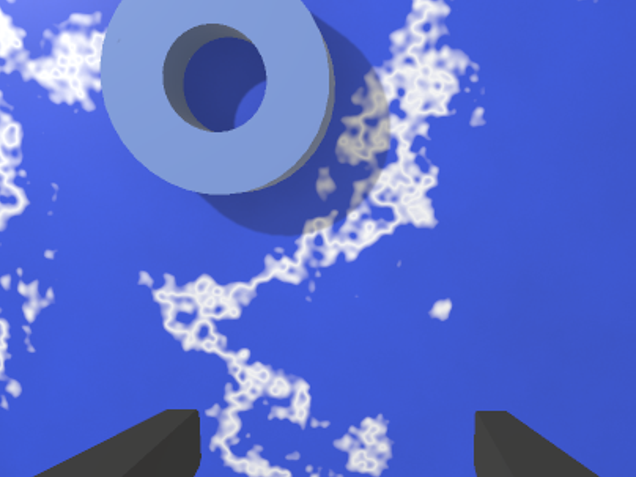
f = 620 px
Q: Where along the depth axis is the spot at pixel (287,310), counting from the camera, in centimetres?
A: roughly 22.2 cm
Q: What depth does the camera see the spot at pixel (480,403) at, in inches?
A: roughly 8.5 in
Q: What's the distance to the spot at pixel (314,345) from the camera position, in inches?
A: roughly 8.7 in
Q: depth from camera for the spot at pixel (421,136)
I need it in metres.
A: roughly 0.210 m
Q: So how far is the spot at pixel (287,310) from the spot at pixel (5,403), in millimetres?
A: roughly 111 mm
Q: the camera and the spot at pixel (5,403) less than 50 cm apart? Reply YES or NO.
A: YES
